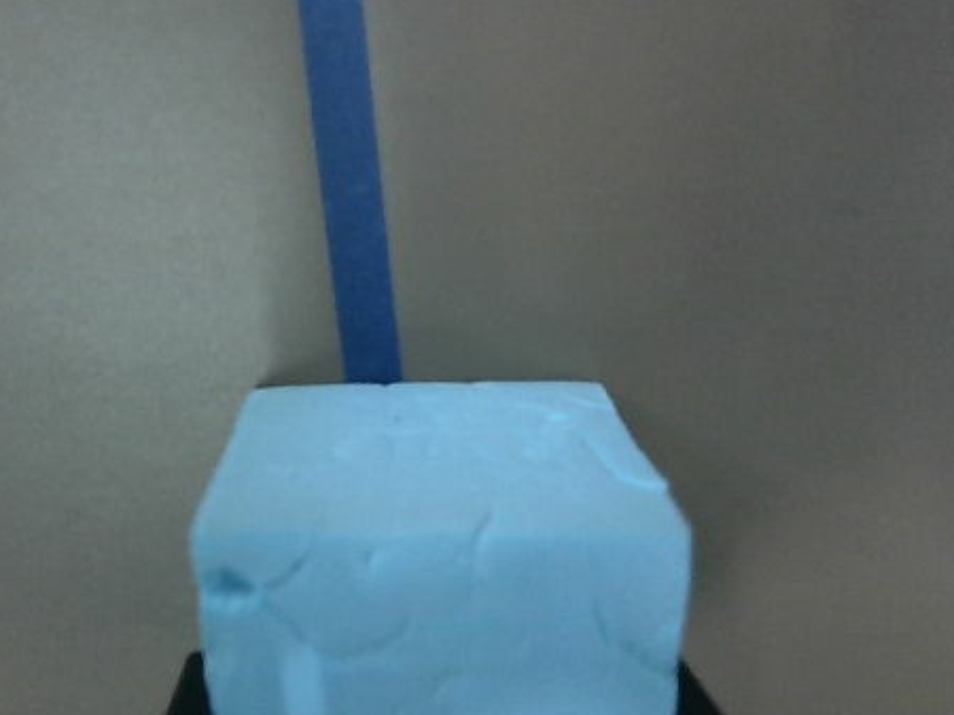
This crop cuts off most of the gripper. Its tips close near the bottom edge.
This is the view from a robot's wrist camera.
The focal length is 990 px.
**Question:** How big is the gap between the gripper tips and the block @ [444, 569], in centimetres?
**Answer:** 5.3 centimetres

